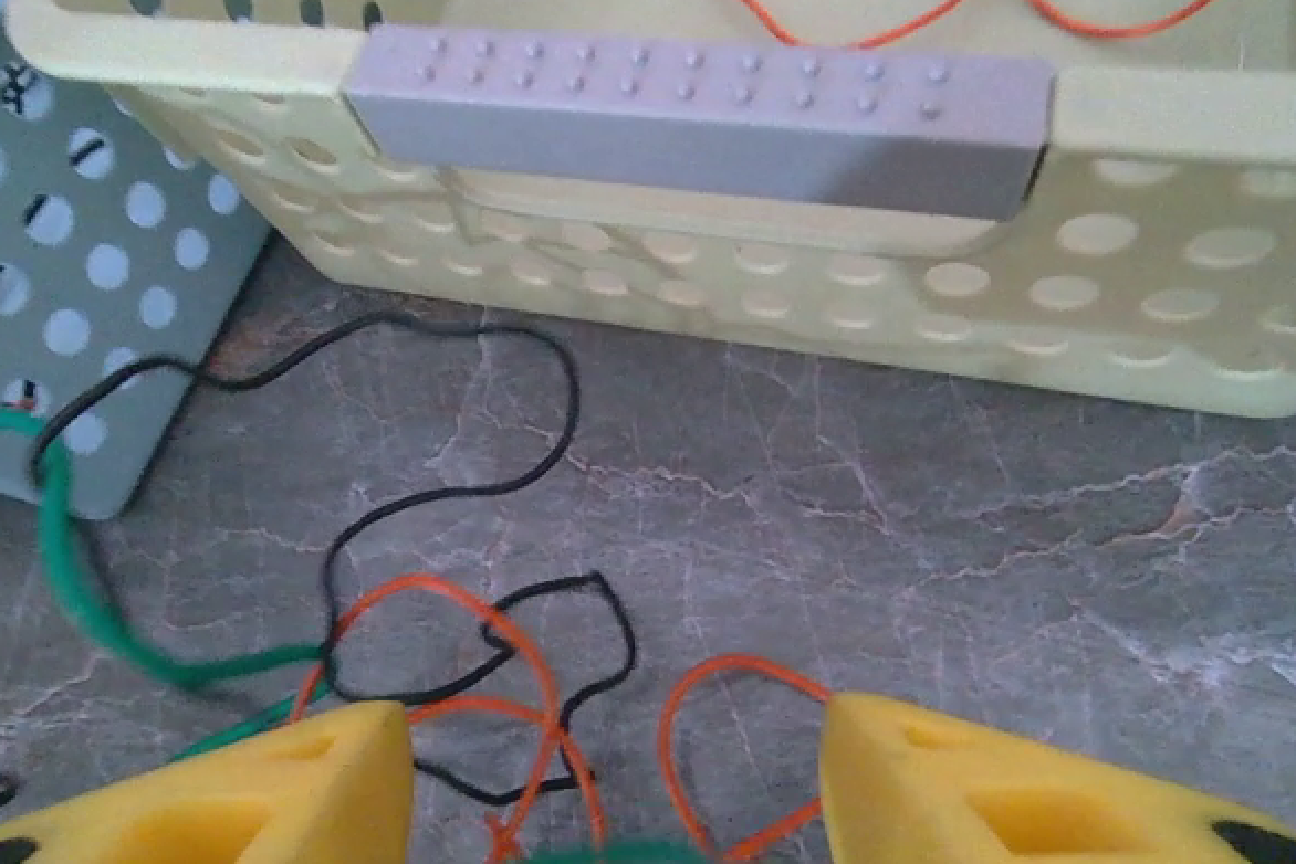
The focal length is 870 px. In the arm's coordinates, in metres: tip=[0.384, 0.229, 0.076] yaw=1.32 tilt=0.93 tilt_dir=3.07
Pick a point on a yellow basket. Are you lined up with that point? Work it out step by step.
Yellow basket: at (1142, 279)
Spot straight below the gripper: (690, 768)
Gap right in the image ≈ 0.069 m
Gap up in the image ≈ 0.055 m
Image right, in the arm's axes = (cos(yaw), sin(yaw)) = (cos(1.32), sin(1.32)) = (0.248, 0.969)
Image up, in the arm's axes = (-sin(yaw), cos(yaw)) = (-0.969, 0.248)
Move = gap right × image right + gap up × image up = 0.069 × (0.248, 0.969) + 0.055 × (-0.969, 0.248) = (-0.036, 0.081) m
Goal = tip + move = (0.384, 0.229) + (-0.036, 0.081) = (0.348, 0.310) m
Distance to move = √((-0.036)² + 0.081²) = 0.089 m
Lined up (within 0.02 m)? 0.089 ≥ 0.02, so no
